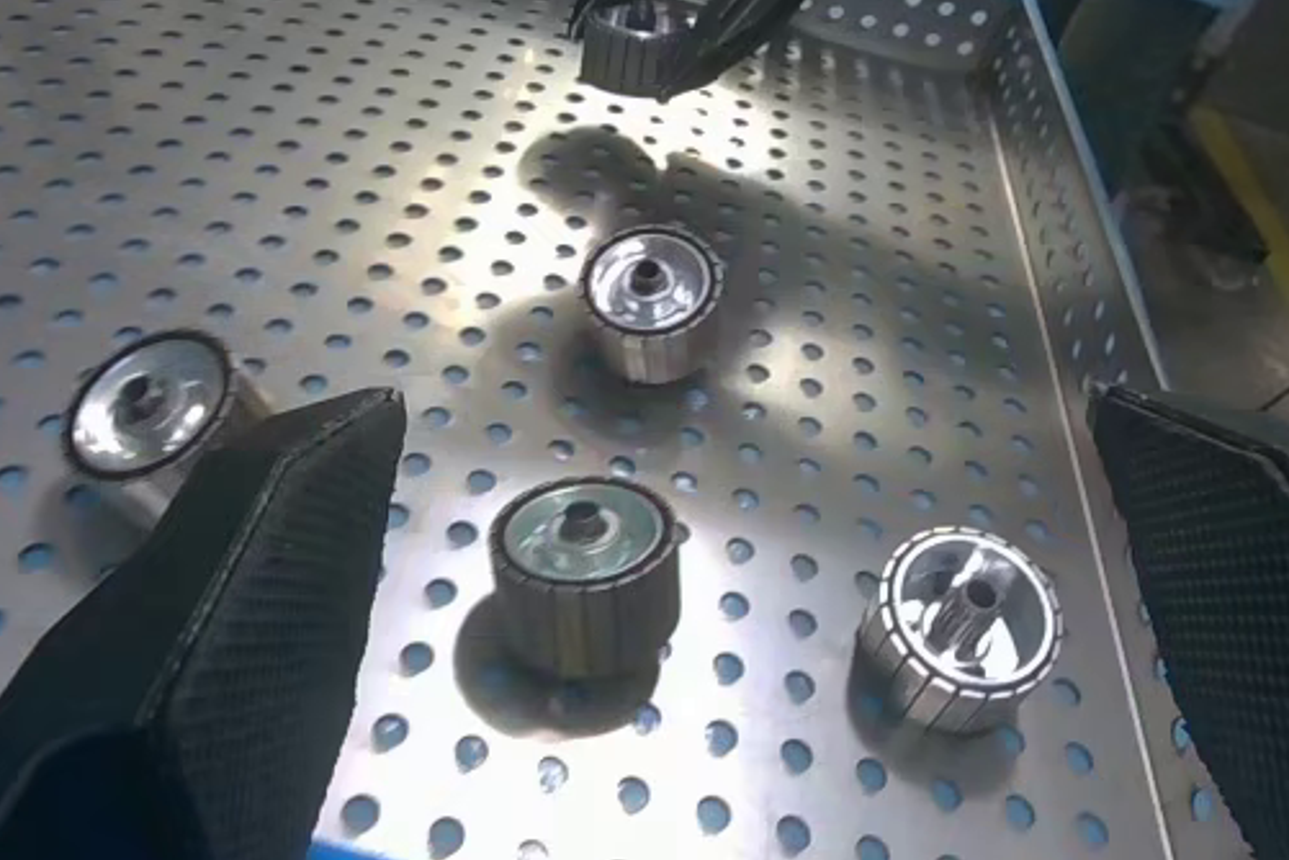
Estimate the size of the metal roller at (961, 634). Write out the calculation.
True span: about 3.9 cm
Edge pixels: (923, 724), (1001, 542)
Span in pixels = sqrt((1001 - 923)^2 + (724 - 542)^2) = 198 px
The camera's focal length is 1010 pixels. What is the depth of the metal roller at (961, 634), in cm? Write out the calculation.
Depth = focal length * true span / span in pixels = 1010 * 3.9 / 198 = 19.9 cm
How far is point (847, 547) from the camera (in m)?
0.233
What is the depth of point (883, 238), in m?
0.335
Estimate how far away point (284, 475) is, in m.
0.077
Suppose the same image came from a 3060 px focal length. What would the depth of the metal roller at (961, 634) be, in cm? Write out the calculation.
Depth = focal length * true span / span in pixels = 3060 * 3.9 / 198 = 60.3 cm
